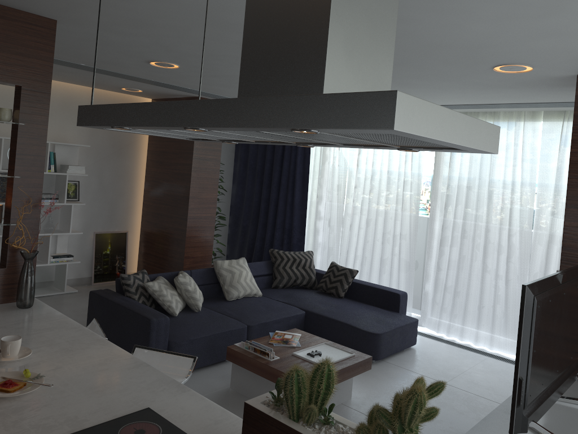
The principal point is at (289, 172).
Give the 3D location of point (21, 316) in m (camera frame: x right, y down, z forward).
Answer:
(-1.54, 0.82, 2.86)

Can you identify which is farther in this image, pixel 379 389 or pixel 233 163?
pixel 233 163

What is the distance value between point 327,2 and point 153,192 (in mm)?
6164

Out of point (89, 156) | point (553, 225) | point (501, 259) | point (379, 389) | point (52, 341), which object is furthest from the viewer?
point (89, 156)

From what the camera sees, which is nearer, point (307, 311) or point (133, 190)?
point (307, 311)

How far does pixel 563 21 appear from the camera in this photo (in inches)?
94.3

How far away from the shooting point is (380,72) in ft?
3.66

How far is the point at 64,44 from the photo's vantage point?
12.7 feet

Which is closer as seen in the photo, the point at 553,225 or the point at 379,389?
the point at 379,389

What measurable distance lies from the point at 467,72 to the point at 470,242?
2.54m

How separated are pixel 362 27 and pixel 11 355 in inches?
86.2

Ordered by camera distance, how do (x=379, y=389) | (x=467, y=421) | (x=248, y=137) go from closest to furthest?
(x=248, y=137) < (x=467, y=421) < (x=379, y=389)

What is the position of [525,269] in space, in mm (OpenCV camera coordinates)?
(2438, 1001, 5133)

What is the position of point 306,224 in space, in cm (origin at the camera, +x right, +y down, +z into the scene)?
(25, 74, 720)

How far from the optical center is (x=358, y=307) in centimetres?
537

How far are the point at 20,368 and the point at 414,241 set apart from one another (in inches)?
185

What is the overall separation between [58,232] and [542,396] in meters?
5.34

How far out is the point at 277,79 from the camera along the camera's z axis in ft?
3.45

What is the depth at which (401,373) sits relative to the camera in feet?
14.7

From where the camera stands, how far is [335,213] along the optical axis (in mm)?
6873

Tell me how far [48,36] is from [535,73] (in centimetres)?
326

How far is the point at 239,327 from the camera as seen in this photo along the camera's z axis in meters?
4.45

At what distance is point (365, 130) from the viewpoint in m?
0.81
